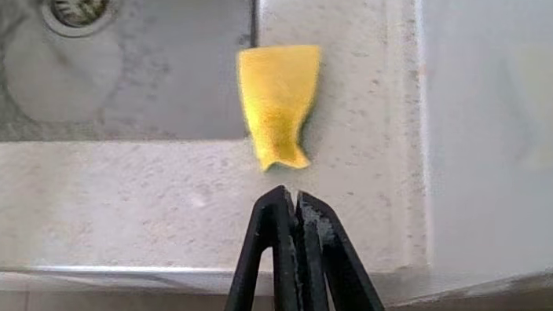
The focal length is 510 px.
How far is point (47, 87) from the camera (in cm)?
66.5
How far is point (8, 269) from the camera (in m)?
0.386
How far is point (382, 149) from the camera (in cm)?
37.5
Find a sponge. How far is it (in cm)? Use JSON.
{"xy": [277, 101], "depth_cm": 37.7}
